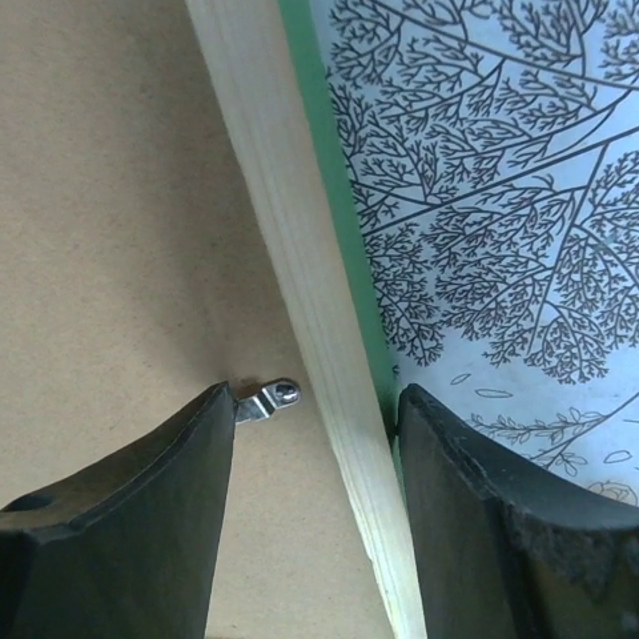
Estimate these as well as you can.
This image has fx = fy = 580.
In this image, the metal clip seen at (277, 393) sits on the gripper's left.
